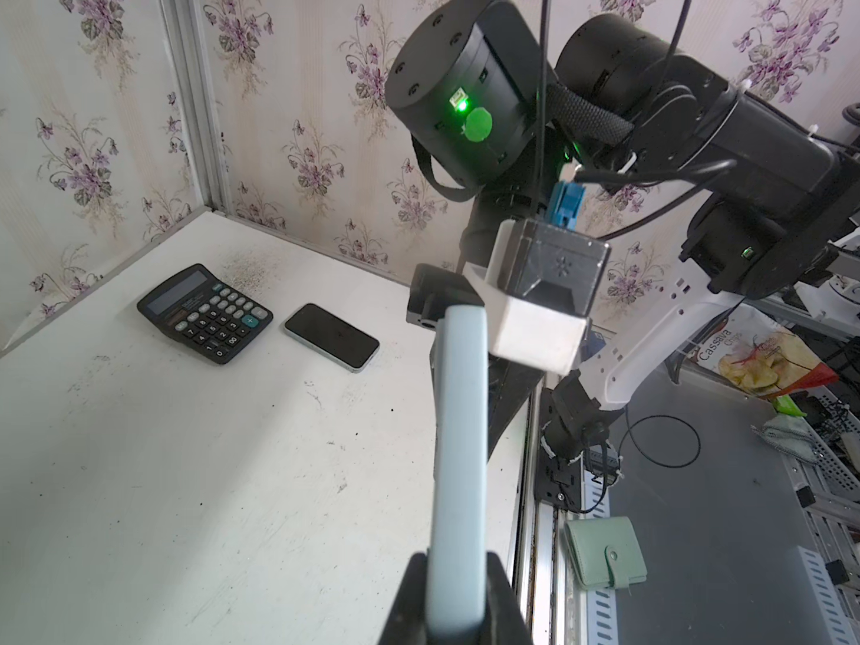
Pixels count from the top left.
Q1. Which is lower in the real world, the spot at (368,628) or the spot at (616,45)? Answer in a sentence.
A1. It's the spot at (368,628).

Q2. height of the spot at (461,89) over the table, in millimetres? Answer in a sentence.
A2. Its height is 461 mm.

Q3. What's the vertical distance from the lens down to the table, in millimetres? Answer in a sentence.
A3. It's 518 mm up.

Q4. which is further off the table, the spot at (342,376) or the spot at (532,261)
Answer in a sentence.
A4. The spot at (532,261) is higher.

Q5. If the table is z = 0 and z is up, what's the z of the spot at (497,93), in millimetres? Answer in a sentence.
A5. It's 461 mm up.

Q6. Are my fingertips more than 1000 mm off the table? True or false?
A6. false

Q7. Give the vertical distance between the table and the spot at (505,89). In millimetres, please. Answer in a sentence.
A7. It's 463 mm up.

